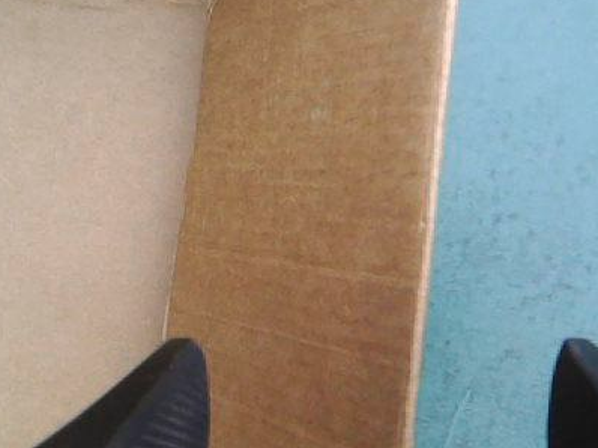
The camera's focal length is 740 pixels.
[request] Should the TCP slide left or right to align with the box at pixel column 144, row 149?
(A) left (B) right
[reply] A
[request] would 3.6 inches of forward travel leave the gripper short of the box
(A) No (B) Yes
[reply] B
